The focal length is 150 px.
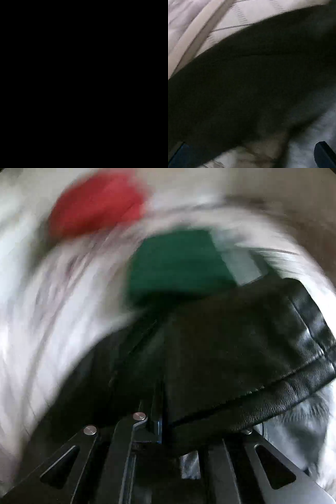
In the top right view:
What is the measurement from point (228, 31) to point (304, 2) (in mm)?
129

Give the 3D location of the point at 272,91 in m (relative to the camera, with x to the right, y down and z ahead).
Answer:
(0.022, 0.008, 0.160)

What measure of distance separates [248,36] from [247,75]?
5.6 centimetres

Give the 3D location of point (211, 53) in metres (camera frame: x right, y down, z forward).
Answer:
(-0.054, -0.041, 0.194)

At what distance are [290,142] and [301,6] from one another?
0.194 m

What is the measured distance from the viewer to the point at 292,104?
153 millimetres

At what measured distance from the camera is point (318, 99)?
0.150m

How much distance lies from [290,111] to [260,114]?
3.1cm

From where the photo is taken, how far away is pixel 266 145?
0.156m

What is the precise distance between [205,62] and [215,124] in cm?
8.2

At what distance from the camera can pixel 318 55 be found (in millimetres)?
163

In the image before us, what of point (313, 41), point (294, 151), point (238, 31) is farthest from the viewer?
point (238, 31)

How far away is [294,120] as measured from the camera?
0.152 meters

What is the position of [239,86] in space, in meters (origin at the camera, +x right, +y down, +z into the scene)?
(-0.014, 0.002, 0.170)

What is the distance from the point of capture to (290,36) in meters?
0.174

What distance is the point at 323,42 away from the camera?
164mm

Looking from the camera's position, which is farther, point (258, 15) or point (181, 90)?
point (258, 15)

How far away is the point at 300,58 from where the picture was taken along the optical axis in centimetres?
16.7

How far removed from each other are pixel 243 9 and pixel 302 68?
5.37 inches

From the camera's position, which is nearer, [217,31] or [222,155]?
[222,155]

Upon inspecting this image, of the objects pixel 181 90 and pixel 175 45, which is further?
pixel 175 45

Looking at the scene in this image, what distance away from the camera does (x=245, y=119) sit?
0.524 feet

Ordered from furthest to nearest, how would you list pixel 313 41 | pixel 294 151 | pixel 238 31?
pixel 238 31 > pixel 313 41 > pixel 294 151
